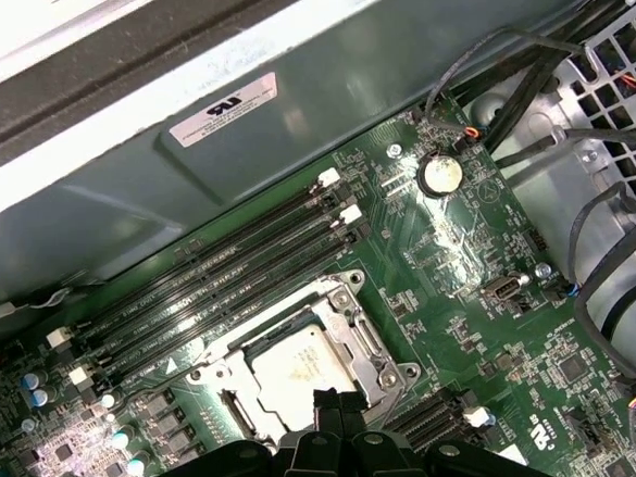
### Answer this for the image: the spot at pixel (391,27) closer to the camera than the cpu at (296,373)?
yes

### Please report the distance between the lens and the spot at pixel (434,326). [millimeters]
222 millimeters

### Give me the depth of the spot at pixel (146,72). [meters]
0.072 meters

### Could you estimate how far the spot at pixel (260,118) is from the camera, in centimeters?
13.2 centimeters

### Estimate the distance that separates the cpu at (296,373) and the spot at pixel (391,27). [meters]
0.156 meters

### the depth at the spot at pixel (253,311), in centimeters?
21.6 centimeters

